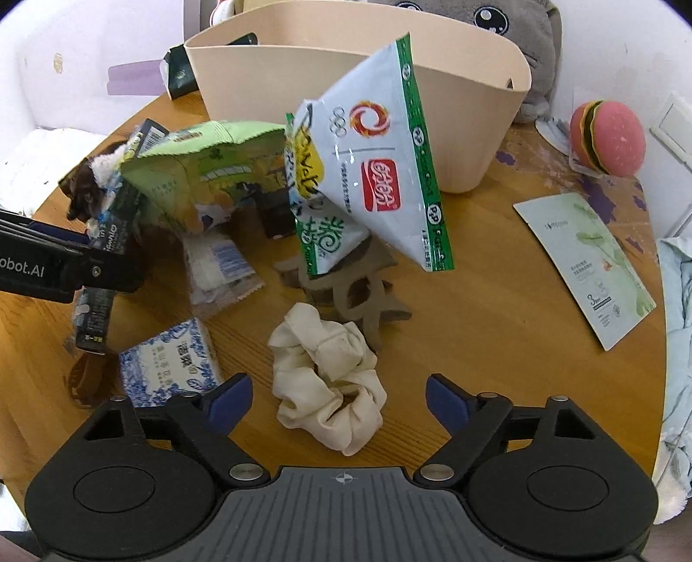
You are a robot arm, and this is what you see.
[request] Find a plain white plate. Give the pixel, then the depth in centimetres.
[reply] Not found.
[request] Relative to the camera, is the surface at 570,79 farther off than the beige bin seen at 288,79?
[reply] Yes.
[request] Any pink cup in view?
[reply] No.
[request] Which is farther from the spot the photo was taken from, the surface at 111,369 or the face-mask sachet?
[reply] face-mask sachet
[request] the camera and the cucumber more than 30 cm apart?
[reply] Cucumber not found.
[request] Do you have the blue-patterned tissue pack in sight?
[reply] Yes.
